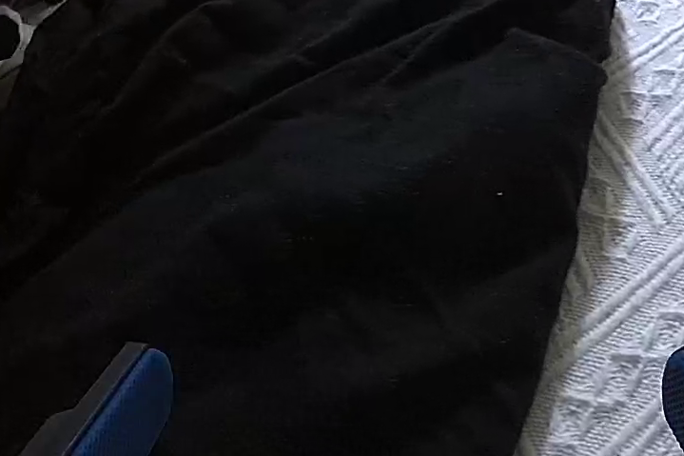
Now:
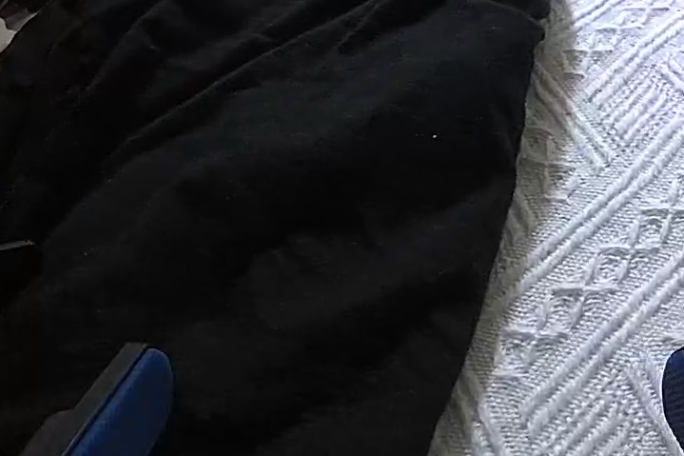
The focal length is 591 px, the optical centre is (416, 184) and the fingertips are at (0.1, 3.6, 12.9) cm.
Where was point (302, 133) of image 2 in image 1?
[345, 178]
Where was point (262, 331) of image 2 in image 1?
[304, 396]
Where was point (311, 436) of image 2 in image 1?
out of view
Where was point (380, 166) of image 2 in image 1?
[435, 223]
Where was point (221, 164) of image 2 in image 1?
[254, 203]
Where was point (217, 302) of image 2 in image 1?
[251, 358]
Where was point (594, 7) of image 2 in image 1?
[651, 45]
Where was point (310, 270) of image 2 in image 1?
[357, 334]
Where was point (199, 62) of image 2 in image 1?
[231, 81]
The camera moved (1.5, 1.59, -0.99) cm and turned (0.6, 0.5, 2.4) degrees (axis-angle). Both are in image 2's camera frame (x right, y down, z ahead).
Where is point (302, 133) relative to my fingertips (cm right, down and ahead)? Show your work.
In image 1: (345, 178)
Lens distortion: small
With the camera's turn undone = (345, 178) rotated by (-0.6, -0.5, -2.4) degrees = (340, 187)
Disparity in y = 187 − 133 = 54 px
Pixels from centre = 187 − 184 = 3 px
Depth = (focal length × move down − pixels from centre × move ahead) ÷ disparity = (591 × 1.59 − 3 × (-0.99)) ÷ 54 = (939.69 − (-2.97)) ÷ 54 = 942.66 ÷ 54 = 17.5 cm
Right of the camera = (x − centre x) × depth ÷ focal length = (302 − 416) × 17.5 ÷ 591 = -3.4 cm
Down from the camera = (y − centre y) × depth ÷ focal length = (133 − 184) × 17.5 ÷ 591 = -1.5 cm
From the fingertips = (right, down, depth) − fingertips = (-3.4, -1.5, 17.5) − (0.1, 3.6, 12.9) = (-3.5, -5.1, 4.6) cm
Between the fingers? no
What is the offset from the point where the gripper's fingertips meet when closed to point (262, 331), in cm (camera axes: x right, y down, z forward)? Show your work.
In image 1: (304, 396)
Lens distortion: large, but it mostly cancels out here
With the camera's turn undone = (304, 396) rotated by (-0.6, -0.5, -2.4) degrees = (307, 408)
Disparity in y = 408 − 331 = 77 px
Pixels from centre = 408 − 184 = 224 px
Depth = (focal length × move down − pixels from centre × move ahead) ÷ disparity = (591 × 1.59 − 224 × (-0.99)) ÷ 77 = (939.69 − (-221.76)) ÷ 77 = 1161.45 ÷ 77 = 15.1 cm
Right of the camera ≈ -4.1 cm
Down from the camera ≈ 3.9 cm
From the fingertips = (right, down, depth) − fingertips = (-4.1, 3.9, 15.1) − (0.1, 3.6, 12.9) = (-4.2, 0.3, 2.2) cm
Between the fingers? no
